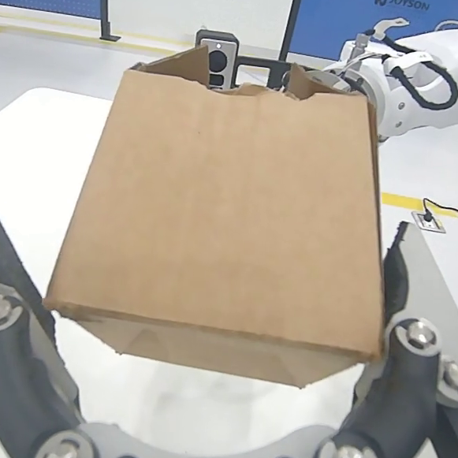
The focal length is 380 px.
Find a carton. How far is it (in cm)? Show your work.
Position in the image: (231, 213)
Edges: (73, 213), (380, 246)
Span in the image = sqrt((380 - 73)**2 + (246 - 213)**2) = 309 px
Actual span ~ 8.3 cm
Depth = focal length * actual span / span in the image = 380 * 8.3 / 309 = 10.2 cm
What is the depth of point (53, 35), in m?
2.882
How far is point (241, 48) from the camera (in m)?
2.942
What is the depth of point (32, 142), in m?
0.550
